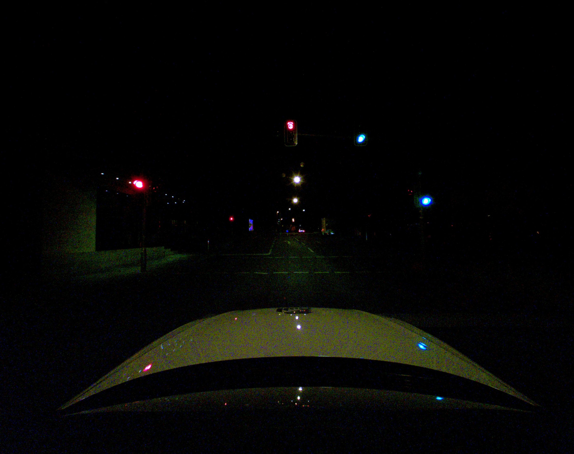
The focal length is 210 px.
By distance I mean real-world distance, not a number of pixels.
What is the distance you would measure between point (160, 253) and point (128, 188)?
3596 millimetres

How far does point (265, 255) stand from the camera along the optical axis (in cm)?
1197

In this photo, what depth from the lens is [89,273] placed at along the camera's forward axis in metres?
7.02

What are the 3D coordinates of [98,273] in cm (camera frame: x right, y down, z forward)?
(-642, 157, 717)

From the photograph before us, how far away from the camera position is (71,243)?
257 inches

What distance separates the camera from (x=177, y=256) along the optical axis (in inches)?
447

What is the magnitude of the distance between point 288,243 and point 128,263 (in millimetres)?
13897

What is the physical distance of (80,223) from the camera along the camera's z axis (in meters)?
6.84

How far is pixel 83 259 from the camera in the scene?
6.90 metres

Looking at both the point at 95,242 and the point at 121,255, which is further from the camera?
the point at 121,255

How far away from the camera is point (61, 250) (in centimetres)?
625

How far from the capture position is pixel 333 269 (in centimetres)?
774

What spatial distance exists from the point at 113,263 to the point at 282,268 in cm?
632

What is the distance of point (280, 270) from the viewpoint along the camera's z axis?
299 inches

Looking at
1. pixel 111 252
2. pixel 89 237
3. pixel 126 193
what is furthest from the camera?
pixel 126 193

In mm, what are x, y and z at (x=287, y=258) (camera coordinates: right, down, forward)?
(-163, 1623, 10805)

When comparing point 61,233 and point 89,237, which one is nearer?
point 61,233

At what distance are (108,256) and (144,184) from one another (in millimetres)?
2946

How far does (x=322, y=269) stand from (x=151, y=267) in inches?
261

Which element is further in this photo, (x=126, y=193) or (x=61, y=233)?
(x=126, y=193)

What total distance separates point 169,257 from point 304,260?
6.88 m

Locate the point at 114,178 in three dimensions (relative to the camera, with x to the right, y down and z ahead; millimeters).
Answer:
(-5888, -1551, 7169)

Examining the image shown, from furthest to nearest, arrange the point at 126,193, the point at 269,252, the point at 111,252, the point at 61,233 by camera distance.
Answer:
the point at 269,252, the point at 126,193, the point at 111,252, the point at 61,233
